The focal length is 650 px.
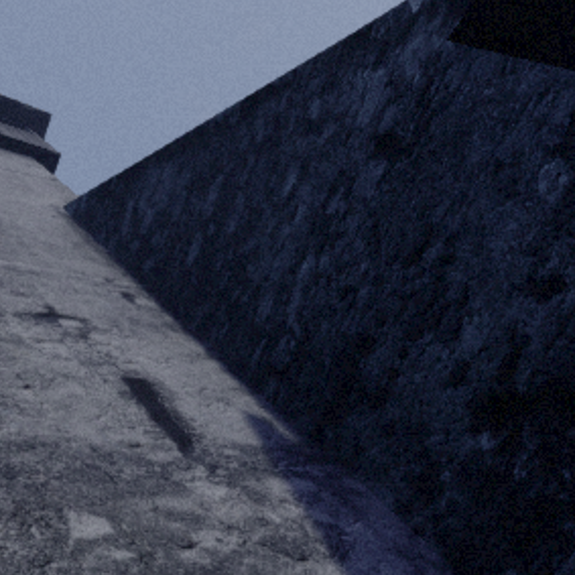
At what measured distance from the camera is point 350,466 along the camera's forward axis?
12.9ft

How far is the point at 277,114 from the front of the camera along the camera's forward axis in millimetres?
4878

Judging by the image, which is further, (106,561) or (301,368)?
(301,368)

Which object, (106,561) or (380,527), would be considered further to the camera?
(380,527)

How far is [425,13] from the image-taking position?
4.11 m

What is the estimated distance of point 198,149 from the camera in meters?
5.52

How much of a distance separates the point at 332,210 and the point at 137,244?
235cm

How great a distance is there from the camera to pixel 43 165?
376 inches

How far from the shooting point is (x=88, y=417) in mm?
3188

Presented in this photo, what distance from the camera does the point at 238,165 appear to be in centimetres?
511

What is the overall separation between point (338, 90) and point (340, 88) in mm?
18

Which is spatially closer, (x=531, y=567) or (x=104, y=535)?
(x=104, y=535)

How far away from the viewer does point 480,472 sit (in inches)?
133

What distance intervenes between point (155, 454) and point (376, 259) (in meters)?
1.80

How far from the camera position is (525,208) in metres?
3.48

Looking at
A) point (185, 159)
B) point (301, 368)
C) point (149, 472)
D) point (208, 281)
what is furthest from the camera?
point (185, 159)

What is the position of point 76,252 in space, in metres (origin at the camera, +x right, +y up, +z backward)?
(-1.95, 0.30, -5.82)

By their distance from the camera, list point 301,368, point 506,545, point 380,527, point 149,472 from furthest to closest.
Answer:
point 301,368 → point 380,527 → point 506,545 → point 149,472

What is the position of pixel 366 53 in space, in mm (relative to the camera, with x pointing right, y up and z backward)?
(461, 1435, -4363)

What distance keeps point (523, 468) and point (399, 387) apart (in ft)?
2.66

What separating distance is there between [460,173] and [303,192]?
1.16 metres

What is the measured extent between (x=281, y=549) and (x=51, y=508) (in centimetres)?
106

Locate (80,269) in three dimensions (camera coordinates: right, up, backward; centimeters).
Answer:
(-179, 14, -542)
